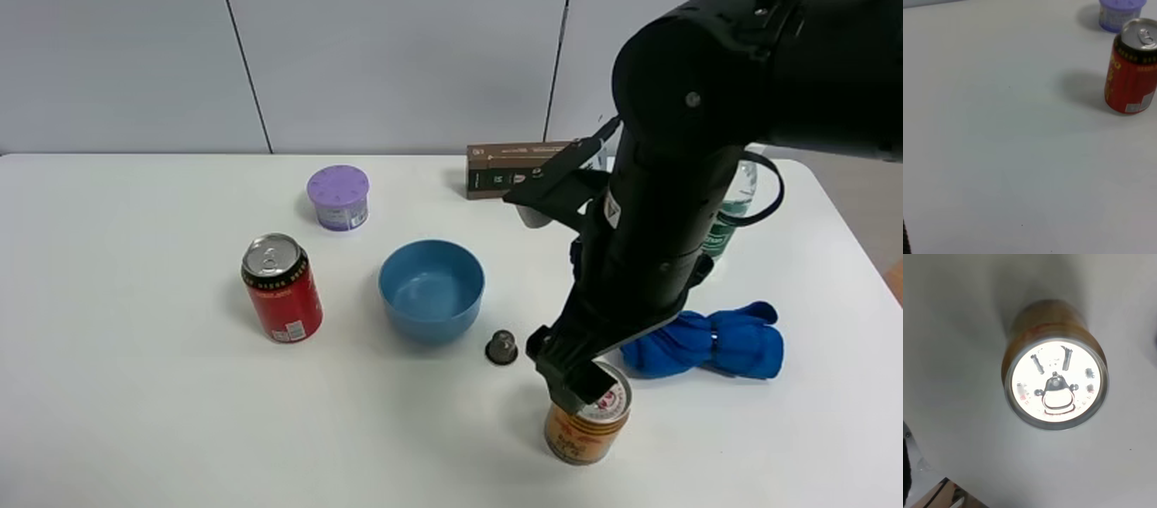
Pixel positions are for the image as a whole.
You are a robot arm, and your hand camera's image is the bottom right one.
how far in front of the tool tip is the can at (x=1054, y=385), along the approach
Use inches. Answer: 2.7 inches
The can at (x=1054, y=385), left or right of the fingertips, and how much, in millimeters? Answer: 12 millimeters right
